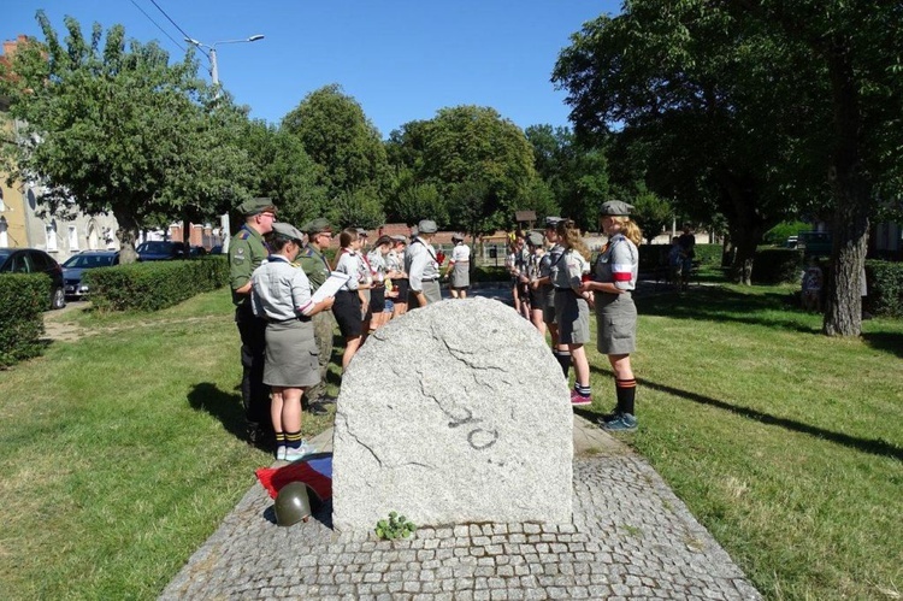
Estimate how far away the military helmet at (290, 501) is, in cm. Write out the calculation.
Edges: (292, 482), (292, 525)
Actual size ≈ 27.2 cm
Size in the image = 525 - 482 = 43 px
Focal length ≈ 620 px
Distance from the camera = focal length * actual size / size in the image = 620 * 27.2 / 43 = 392.2 cm
